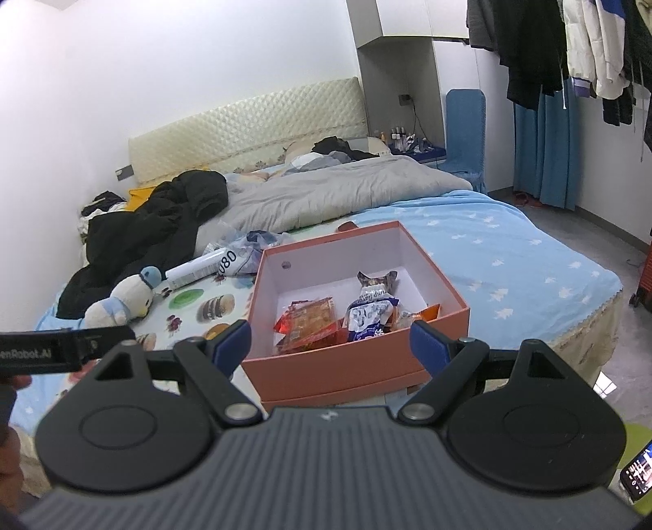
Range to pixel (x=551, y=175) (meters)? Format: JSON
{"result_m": 1.82}

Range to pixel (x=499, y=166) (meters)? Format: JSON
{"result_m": 2.14}

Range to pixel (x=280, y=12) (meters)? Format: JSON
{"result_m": 1.72}

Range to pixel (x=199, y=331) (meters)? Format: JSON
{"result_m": 0.62}

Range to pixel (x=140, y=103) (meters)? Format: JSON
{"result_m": 1.77}

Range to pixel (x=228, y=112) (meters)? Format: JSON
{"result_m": 1.92}

